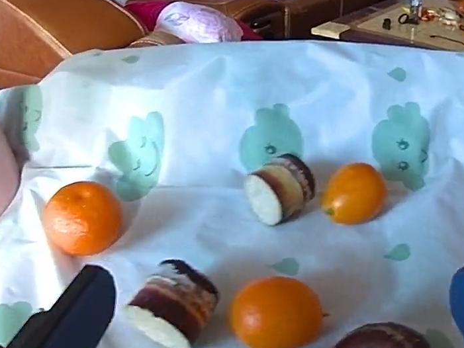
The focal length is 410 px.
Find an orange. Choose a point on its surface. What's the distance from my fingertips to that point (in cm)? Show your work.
Where the fingertips would meet: at (279, 259), depth ≈ 13.1 cm
Orange: at (276, 314), depth ≈ 15.8 cm
Ahead = object depth - fingertip depth = 15.8 - 13.1 = 2.7 cm
Right of the fingertips ≈ -0.2 cm
Down from the fingertips ≈ 3.1 cm
Total distance = sqrt(ahead^2 + right^2 + down^2) = sqrt(2.7^2 + (-0.2)^2 + 3.1^2) = 4.1 cm
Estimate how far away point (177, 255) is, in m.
0.217
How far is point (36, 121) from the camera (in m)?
0.285
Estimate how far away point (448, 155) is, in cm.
27.9
